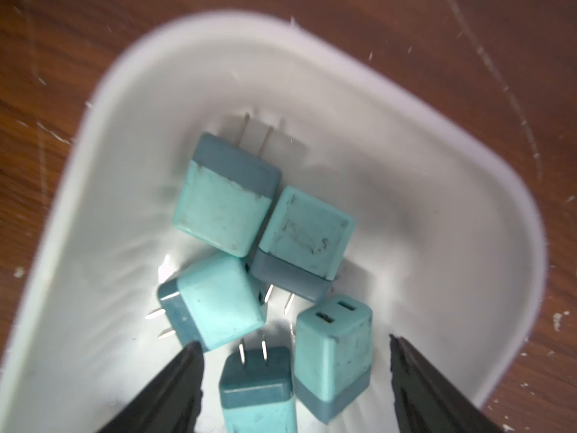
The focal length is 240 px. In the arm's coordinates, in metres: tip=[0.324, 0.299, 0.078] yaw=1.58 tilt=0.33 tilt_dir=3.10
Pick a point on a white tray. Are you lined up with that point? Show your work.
White tray: at (306, 49)
Where the gripper would land: (293, 322)
Gap right in the image ≈ 0.001 m
Gap up in the image ≈ 0.099 m
Image right, in the arm's axes = (cos(yaw), sin(yaw)) = (cos(1.58), sin(1.58)) = (-0.009, 1.000)
Image up, in the arm's axes = (-sin(yaw), cos(yaw)) = (-1.000, -0.009)
Move = gap right × image right + gap up × image up = 0.001 × (-0.009, 1.000) + 0.099 × (-1.000, -0.009) = (-0.099, 0.000) m
Goal = tip + move = (0.324, 0.299) + (-0.099, 0.000) = (0.225, 0.299) m
Distance to move = √((-0.099)² + 0.000²) = 0.099 m
Lined up (within 0.02 m)? 0.099 ≥ 0.02, so no
